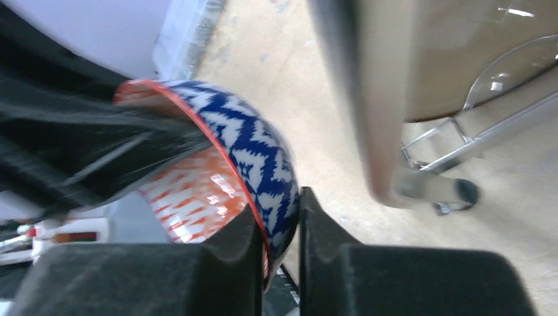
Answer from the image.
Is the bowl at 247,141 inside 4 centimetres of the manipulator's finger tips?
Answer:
no
